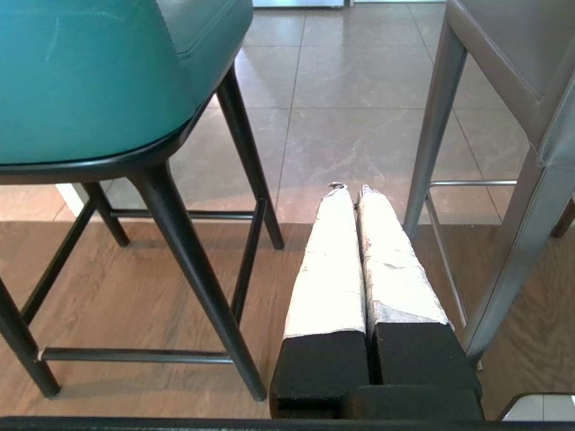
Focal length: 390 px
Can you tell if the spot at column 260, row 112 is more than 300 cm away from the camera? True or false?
False

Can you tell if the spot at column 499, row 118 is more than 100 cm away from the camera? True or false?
True

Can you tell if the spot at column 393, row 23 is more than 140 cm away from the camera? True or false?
True

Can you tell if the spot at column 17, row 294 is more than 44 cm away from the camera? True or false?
True

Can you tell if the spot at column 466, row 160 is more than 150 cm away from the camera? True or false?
False

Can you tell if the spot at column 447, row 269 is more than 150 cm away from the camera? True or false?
False

